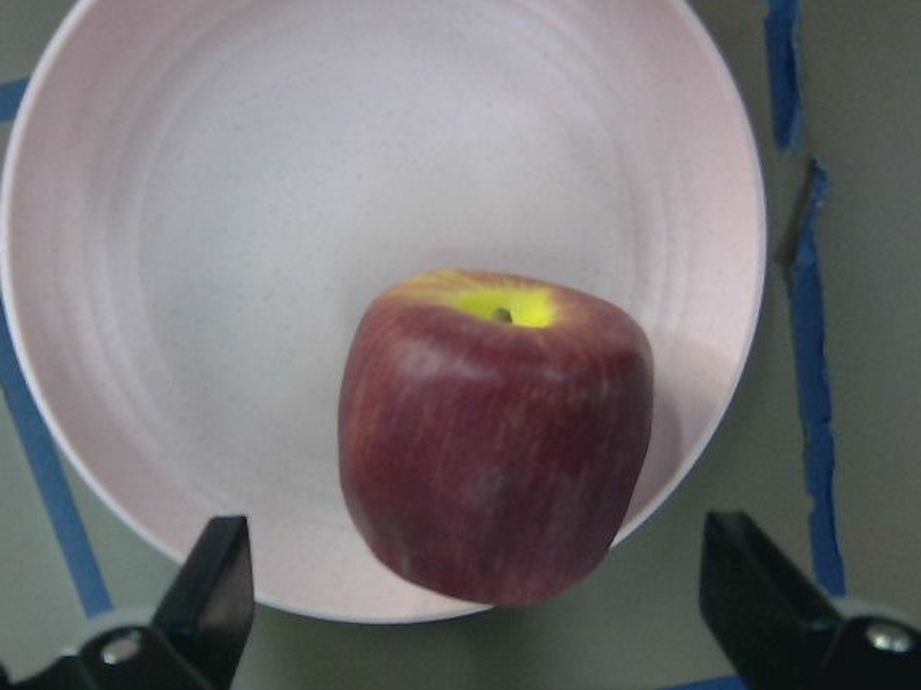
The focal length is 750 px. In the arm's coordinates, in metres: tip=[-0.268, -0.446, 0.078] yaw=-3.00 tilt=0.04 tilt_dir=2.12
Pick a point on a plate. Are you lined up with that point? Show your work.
Plate: at (244, 150)
Where the gripper would land: (474, 533)
Offset right in the image: about -0.058 m
Offset up in the image: about 0.081 m
Image right, in the arm's axes = (cos(yaw), sin(yaw)) = (cos(-3.00), sin(-3.00)) = (-0.990, -0.141)
Image up, in the arm's axes = (-sin(yaw), cos(yaw)) = (0.141, -0.990)
Move = offset right * image right + offset up * image up = -0.058 * (-0.990, -0.141) + 0.081 * (0.141, -0.990) = (0.069, -0.072) m
Goal = tip + move = (-0.268, -0.446) + (0.069, -0.072) = (-0.199, -0.518) m
Length of the move = sqrt(0.069^2 + (-0.072)^2) = 0.100 m
Lined up (within 0.02 m)? 0.100 >= 0.02, so no
